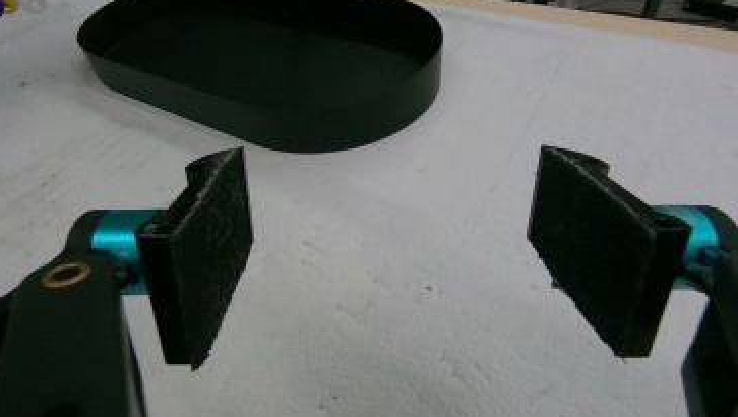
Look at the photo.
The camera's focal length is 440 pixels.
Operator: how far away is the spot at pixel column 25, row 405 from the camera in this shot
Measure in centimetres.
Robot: Around 4.6 cm
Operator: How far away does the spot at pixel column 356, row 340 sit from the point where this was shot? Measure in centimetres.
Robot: Around 17.1 cm
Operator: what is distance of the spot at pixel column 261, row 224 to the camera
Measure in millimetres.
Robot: Around 217 mm
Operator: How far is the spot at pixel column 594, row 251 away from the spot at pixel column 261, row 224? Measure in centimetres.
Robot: Around 16.2 cm
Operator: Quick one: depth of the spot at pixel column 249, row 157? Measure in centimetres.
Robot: Around 25.3 cm
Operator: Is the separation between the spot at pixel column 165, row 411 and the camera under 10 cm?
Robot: No
